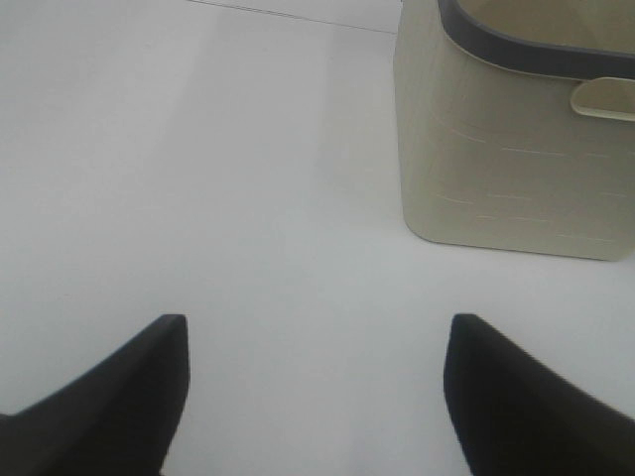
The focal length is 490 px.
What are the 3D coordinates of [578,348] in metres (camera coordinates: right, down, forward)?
(0.213, 0.104, 0.409)

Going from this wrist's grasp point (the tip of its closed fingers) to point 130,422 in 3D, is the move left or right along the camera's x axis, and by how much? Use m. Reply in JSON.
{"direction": "left", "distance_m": 0.032}

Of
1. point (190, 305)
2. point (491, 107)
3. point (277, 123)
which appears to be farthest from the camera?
point (277, 123)

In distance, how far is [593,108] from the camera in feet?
1.049

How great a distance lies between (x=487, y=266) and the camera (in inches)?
17.84

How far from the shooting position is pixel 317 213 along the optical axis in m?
0.474

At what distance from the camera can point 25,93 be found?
53.9 centimetres

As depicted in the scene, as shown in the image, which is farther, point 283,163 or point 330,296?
point 283,163

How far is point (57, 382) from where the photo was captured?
0.352 metres

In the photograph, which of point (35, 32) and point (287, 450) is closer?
point (287, 450)

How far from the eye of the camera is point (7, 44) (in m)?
0.591

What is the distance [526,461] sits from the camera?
0.083m

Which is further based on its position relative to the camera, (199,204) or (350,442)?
(199,204)

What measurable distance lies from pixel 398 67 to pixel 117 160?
0.325m

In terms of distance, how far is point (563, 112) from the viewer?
1.072 feet

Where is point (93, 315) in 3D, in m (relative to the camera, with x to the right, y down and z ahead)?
(-0.173, 0.073, 0.386)

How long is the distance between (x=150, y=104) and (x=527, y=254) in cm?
42.0

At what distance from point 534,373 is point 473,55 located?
26.3 centimetres

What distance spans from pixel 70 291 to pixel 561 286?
41.6cm

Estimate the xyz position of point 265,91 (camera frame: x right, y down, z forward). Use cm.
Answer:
(-6.2, -15.2, 58.4)

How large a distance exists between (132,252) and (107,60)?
0.285 metres

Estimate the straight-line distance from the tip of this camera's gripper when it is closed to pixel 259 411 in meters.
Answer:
0.257

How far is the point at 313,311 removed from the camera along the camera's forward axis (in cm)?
40.6

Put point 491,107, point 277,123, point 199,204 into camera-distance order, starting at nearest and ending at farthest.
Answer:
point 491,107 → point 199,204 → point 277,123

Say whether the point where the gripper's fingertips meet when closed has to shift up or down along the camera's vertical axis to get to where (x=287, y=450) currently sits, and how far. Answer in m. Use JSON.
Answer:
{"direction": "down", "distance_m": 0.124}

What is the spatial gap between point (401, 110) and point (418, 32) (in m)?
0.093

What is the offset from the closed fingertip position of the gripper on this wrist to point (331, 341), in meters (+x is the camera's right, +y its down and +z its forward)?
(0.011, 0.064, 0.271)
